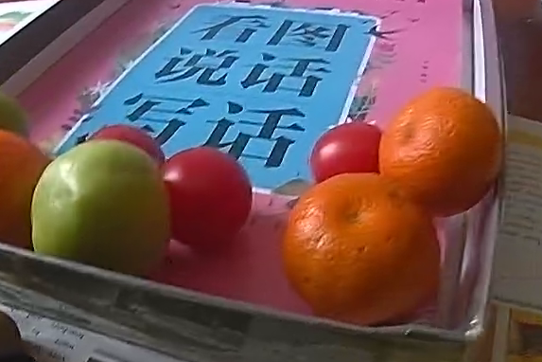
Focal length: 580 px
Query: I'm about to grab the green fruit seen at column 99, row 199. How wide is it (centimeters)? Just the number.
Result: 3.8
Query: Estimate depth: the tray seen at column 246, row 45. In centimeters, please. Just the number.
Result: 28.9
